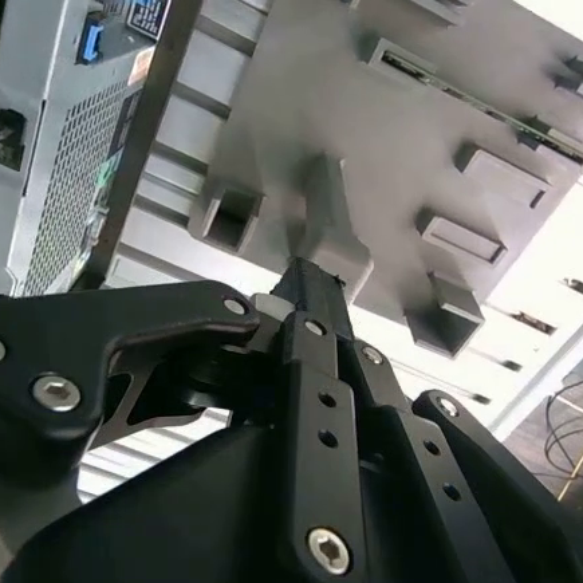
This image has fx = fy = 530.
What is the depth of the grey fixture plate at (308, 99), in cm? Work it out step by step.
Actual size ≈ 21.6 cm
Opposite edges: (244, 75), (557, 203)
Size in the image = √((557 − 244)² + (203 − 75)²) = 338 px
Distance = focal length × actual size ÷ size in the image = 530 × 21.6 ÷ 338 = 33.9 cm
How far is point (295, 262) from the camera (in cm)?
17.1
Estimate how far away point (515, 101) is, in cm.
31.2
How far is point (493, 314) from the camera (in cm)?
40.0
